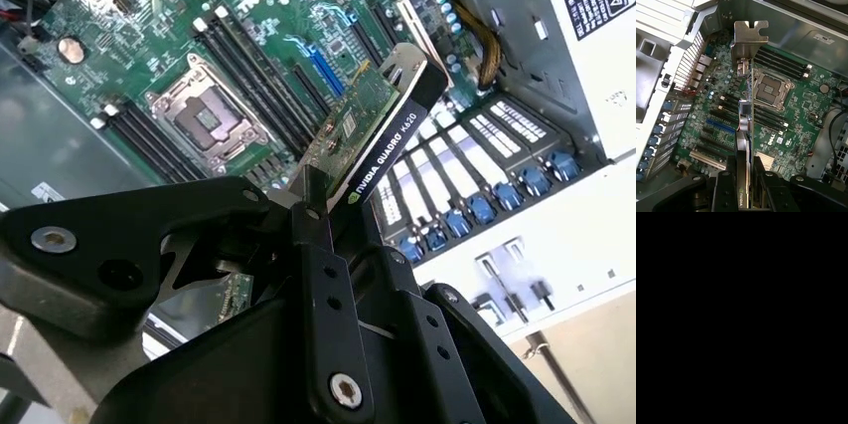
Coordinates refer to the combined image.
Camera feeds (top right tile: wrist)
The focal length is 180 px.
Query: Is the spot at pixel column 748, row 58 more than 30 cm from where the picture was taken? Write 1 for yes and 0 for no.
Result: 0
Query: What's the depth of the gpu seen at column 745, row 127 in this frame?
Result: 15.7 cm
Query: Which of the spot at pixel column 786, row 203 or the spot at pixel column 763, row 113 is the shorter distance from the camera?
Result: the spot at pixel column 786, row 203
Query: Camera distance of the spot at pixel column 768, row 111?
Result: 38.8 cm
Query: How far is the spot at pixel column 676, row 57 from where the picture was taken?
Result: 23.4 cm
